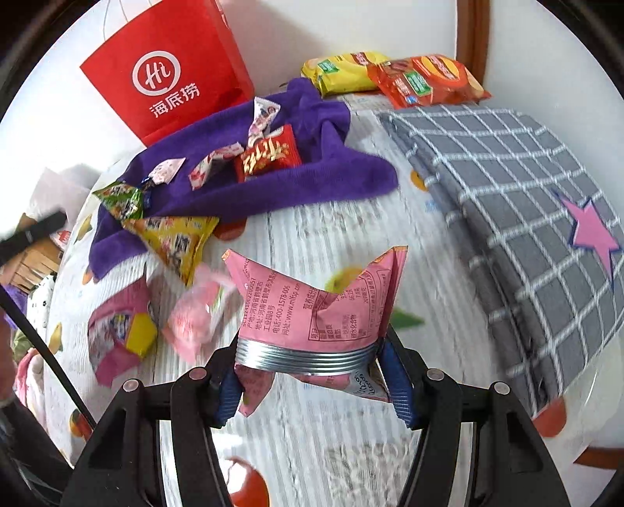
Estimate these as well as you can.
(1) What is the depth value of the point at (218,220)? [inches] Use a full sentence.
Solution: Seen from the camera, the point at (218,220) lies at a depth of 8.4 in.
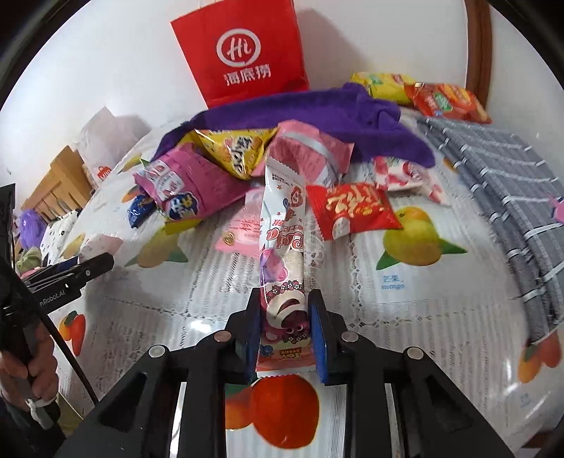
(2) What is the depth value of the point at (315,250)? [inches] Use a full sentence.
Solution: Seen from the camera, the point at (315,250) lies at a depth of 6.5 in.
